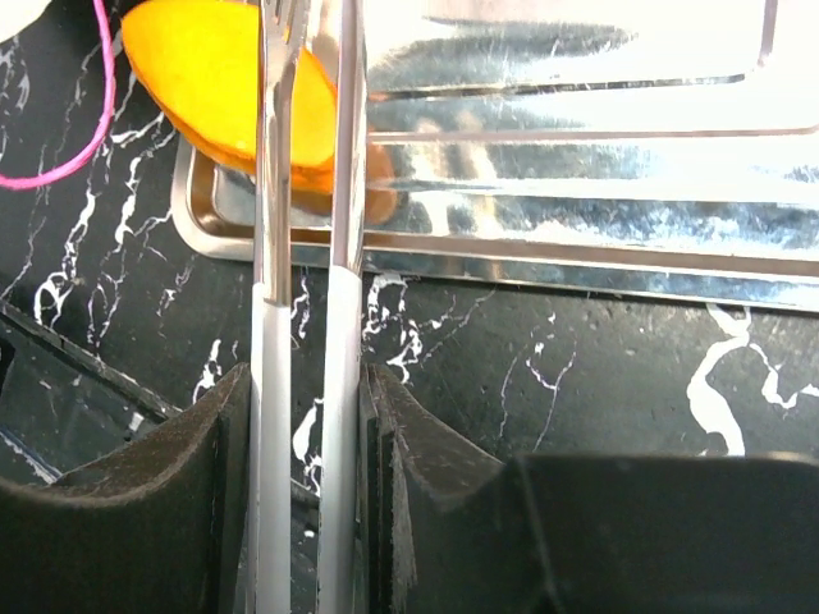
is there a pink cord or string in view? Yes, a pink cord curves in at the left edge.
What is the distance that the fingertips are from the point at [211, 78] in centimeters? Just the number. 16.1
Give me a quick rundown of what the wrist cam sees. A shiny metal tray sits on a black surface with white marble-like veins, and a bright orange-yellow object rests at its left end. Two long metal utensil-like prongs with pale lower sections reach up toward that object, between dark gripper parts at the bottom. A pink cord curves along the left edge.
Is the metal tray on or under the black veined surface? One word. On
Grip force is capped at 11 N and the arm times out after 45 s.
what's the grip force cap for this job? 11 N
